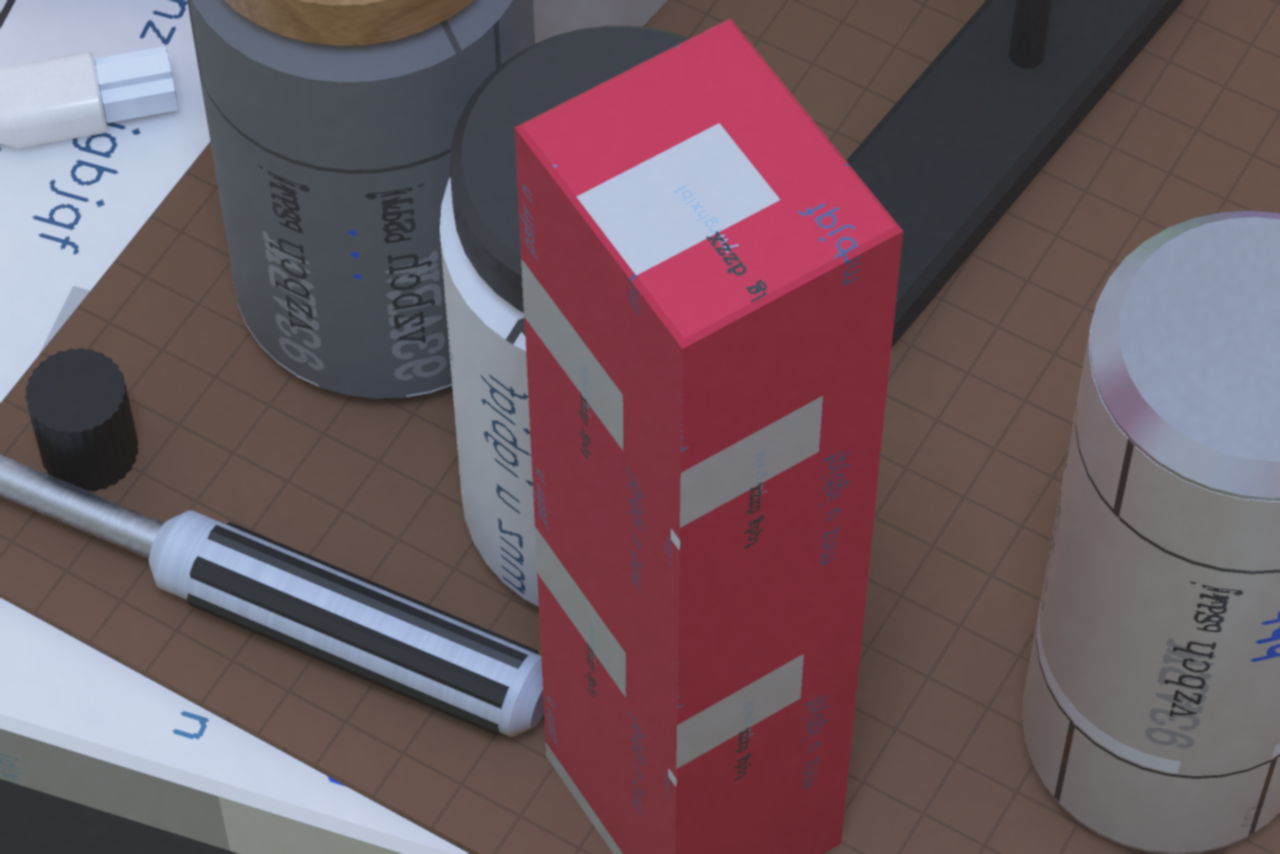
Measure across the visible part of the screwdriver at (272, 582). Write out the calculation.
Physical size: about 1.7 cm
Edges: (252, 631), (288, 546)
Size in pixels = sqrt((288 - 252)^2 + (631 - 546)^2) = 92 px
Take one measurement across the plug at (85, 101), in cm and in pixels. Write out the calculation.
Physical size: about 1.7 cm
Edges: (76, 53), (91, 134)
Size in pixels = sqrt((91 - 76)^2 + (134 - 53)^2) = 82 px
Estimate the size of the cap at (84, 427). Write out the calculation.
Physical size: about 2.8 cm
Edges: (65, 351), (99, 488)
Size in pixels = sqrt((99 - 65)^2 + (488 - 351)^2) = 141 px
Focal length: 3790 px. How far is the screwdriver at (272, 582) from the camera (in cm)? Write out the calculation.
Depth = focal length * physical size / size in pixels = 3790 * 1.7 / 92 = 70.0 cm
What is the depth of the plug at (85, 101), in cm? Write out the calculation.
Depth = focal length * physical size / size in pixels = 3790 * 1.7 / 82 = 78.6 cm
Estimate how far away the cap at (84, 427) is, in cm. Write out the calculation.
Depth = focal length * physical size / size in pixels = 3790 * 2.8 / 141 = 75.3 cm
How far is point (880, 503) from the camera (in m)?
0.725
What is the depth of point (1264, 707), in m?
0.636
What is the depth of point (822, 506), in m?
0.574
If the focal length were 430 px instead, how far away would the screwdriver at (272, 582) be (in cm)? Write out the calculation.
Depth = focal length * physical size / size in pixels = 430 * 1.7 / 92 = 7.9 cm
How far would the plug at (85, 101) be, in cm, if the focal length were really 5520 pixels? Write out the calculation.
Depth = focal length * physical size / size in pixels = 5520 * 1.7 / 82 = 114.4 cm
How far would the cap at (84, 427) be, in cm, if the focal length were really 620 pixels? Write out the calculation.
Depth = focal length * physical size / size in pixels = 620 * 2.8 / 141 = 12.3 cm
